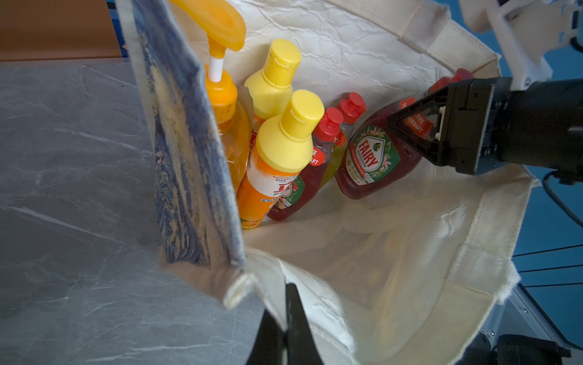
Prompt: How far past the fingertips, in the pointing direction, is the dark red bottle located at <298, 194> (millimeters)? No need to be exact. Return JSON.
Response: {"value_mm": 185}

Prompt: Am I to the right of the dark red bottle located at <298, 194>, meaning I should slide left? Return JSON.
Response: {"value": false}

